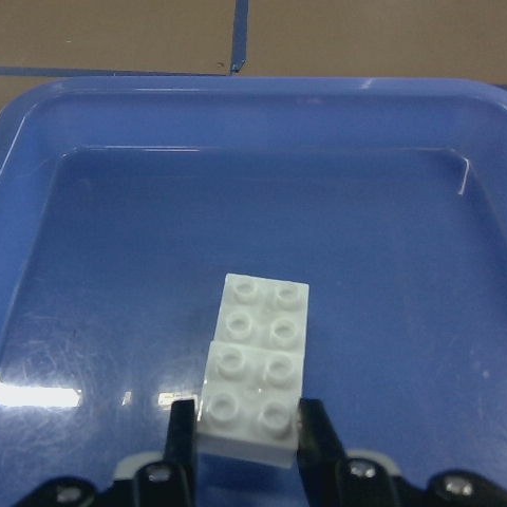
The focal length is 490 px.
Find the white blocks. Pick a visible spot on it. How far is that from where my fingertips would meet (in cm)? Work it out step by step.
Where the fingertips would meet: at (246, 430), depth ≈ 16.0 cm
White blocks: at (257, 358), depth ≈ 16.5 cm
Ahead = object depth - fingertip depth = 16.5 - 16.0 = 0.5 cm
Right of the fingertips ≈ 0.4 cm
Down from the fingertips ≈ -2.2 cm
Distance = √(ahead² + right² + down²) = √(0.5² + 0.4² + (-2.2)²) = 2.3 cm
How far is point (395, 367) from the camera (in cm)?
18.8
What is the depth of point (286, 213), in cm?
23.9
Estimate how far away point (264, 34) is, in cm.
35.2
